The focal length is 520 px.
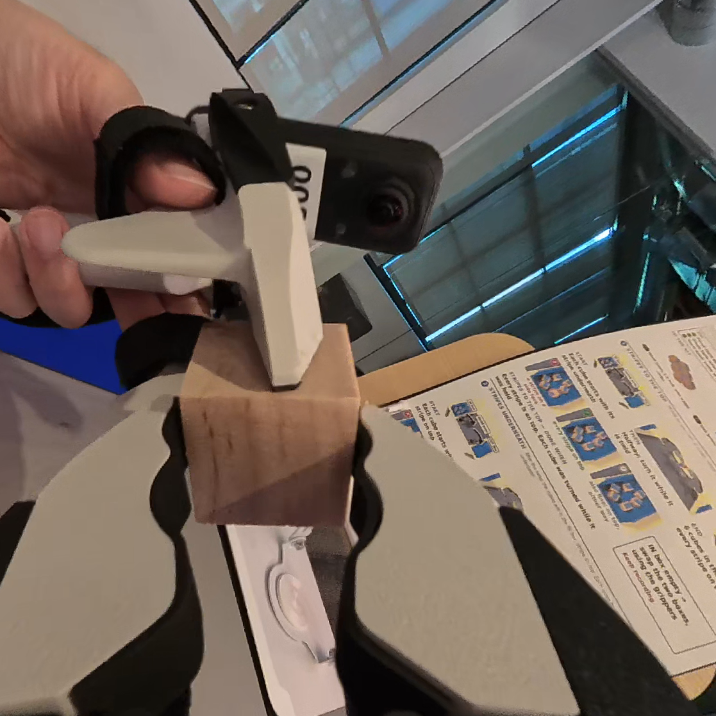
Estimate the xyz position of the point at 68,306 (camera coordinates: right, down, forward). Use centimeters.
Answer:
(-10.5, -1.8, 17.7)

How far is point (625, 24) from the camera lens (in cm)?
320.7

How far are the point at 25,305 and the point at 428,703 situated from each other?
0.183 metres

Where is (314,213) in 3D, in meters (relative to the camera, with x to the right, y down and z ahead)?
(-0.022, -0.061, 0.245)

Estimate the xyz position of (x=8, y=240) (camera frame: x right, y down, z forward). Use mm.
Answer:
(-116, -38, 162)

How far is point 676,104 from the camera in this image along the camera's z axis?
3082 millimetres

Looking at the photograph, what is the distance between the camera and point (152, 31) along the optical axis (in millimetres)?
2581

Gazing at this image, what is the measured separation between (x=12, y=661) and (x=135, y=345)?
0.147 m

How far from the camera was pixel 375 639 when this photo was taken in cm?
6.4

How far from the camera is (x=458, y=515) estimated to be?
9.0 cm

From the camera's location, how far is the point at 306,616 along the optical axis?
0.529m

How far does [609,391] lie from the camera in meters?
0.522

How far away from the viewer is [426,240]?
187.85 inches

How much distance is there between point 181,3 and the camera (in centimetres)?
256.7
